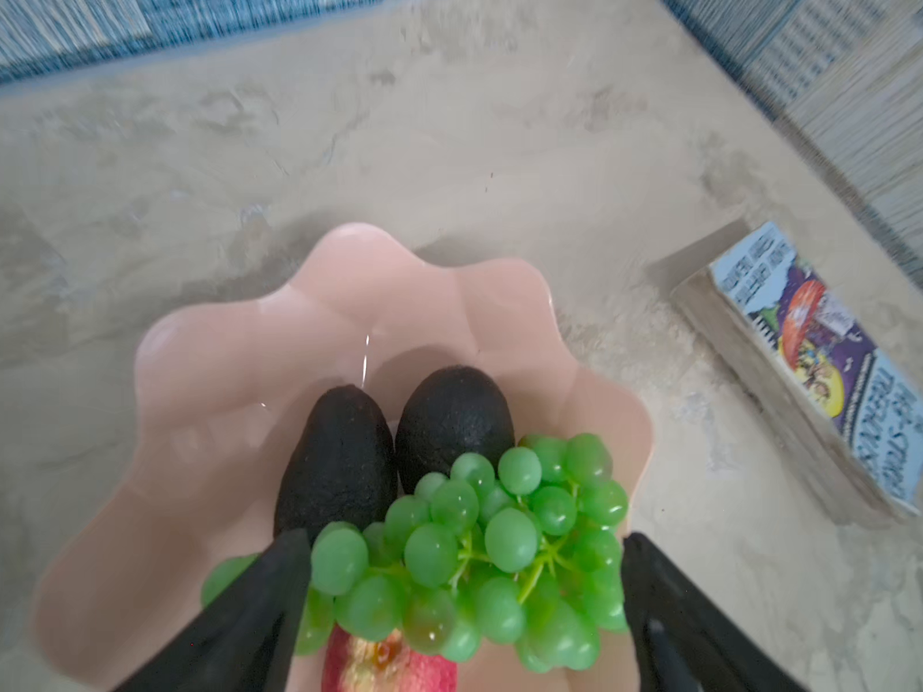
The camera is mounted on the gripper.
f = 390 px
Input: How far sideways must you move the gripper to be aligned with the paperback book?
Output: Right by 0.276 m
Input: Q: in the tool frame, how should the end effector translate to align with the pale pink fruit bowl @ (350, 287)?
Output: Left by 0.063 m, up by 0.012 m
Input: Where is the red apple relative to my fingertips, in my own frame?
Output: Left by 0.028 m, down by 0.078 m, forward by 0.016 m
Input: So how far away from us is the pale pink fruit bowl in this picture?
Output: 0.220 m
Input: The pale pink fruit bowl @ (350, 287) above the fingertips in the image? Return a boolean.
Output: True
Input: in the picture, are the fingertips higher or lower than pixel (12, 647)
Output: Higher
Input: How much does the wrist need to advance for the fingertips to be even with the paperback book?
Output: 0.183 m
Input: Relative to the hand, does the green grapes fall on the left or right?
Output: Right
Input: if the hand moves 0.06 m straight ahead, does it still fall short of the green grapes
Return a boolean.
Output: False
